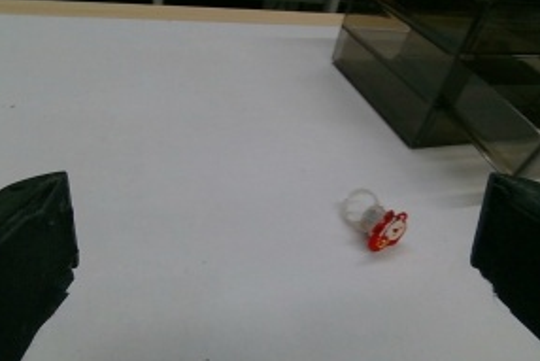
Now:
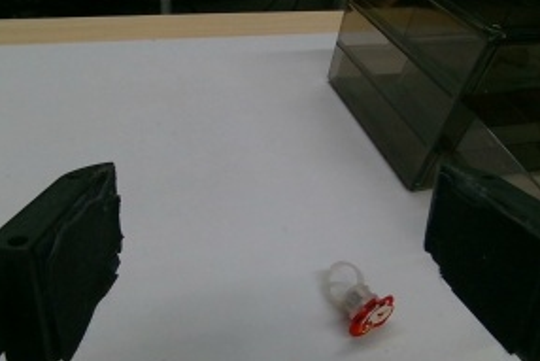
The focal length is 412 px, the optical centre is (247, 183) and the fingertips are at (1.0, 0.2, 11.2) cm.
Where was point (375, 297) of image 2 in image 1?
[391, 211]
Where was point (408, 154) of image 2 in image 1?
[409, 118]
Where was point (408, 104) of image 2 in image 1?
[410, 71]
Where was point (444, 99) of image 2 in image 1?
[443, 60]
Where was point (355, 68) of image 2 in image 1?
[360, 46]
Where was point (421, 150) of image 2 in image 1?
[422, 108]
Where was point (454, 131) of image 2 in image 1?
[452, 89]
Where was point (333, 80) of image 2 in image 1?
[337, 61]
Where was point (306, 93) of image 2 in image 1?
[312, 71]
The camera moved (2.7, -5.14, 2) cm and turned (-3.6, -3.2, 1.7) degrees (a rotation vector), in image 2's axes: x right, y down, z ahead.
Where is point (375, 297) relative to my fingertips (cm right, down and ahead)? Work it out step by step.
Match in image 1: (391, 211)
Lens distortion: small
With the camera's turn undone = (391, 211) rotated by (3.6, 3.2, -1.7) degrees = (417, 181)
Shift in y = 181 - 297 = -116 px
Pixels from centre = 181 - 183 = -2 px
Depth = (focal length * move down - pixels from centre * move ahead) / shift = (412 * (-5.14) - (-2) * 2) / (-116) = (-2117.68 - (-4)) / (-116) = -2113.68 / (-116) = 18.2 cm
Right of the camera = (x - centre x) * depth / focal length = (375 - 247) * 18.2 / 412 = 5.7 cm
Down from the camera = (y - centre y) * depth / focal length = (297 - 183) * 18.2 / 412 = 5.0 cm
From the fingertips = (right, down, depth) - fingertips = (5.7, 5.0, 18.2) - (1.0, 0.2, 11.2) = (4.7, 4.8, 7.0) cm
Between the fingers? no
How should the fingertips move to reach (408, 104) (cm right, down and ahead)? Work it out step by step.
Match in image 1: (410, 71)
Lens distortion: small
With the camera's turn undone = (410, 71) rotated by (3.6, 3.2, -1.7) degrees = (437, 34)
Shift in y = 34 - 104 = -70 px
Pixels from centre = 34 - 183 = -149 px
Depth = (focal length * move down - pixels from centre * move ahead) / shift = (412 * (-5.14) - (-149) * 2) / (-70) = (-2117.68 - (-298)) / (-70) = -1819.68 / (-70) = 26.0 cm
Right of the camera = (x - centre x) * depth / focal length = (408 - 247) * 26.0 / 412 = 10.2 cm
Down from the camera = (y - centre y) * depth / focal length = (104 - 183) * 26.0 / 412 = -5.0 cm
From the fingertips = (right, down, depth) - fingertips = (10.2, -5.0, 26.0) - (1.0, 0.2, 11.2) = (9.2, -5.2, 14.8) cm
Between the fingers? no
